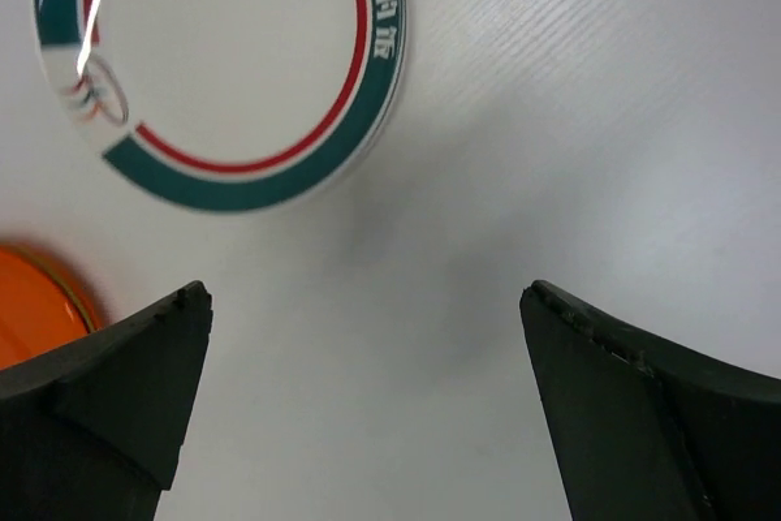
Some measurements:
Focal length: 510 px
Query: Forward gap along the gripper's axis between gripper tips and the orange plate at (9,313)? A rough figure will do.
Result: roughly 0.10 metres
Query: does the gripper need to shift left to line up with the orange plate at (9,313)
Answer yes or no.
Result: yes
